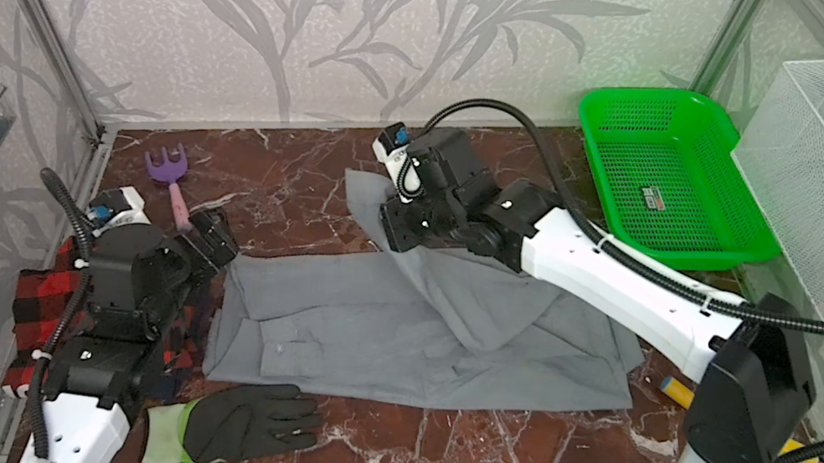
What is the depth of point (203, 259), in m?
0.684
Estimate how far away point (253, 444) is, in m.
0.853
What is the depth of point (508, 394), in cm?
89.9
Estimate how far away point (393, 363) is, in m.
0.928
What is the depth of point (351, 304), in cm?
98.1
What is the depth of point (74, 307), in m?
0.571
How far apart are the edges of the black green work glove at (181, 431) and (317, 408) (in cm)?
19.3
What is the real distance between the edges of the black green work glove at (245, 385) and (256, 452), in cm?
9.1
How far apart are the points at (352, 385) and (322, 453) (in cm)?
10.0
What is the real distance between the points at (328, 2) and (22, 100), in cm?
55.0
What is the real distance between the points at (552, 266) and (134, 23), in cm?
86.6
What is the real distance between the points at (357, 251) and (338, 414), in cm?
28.0
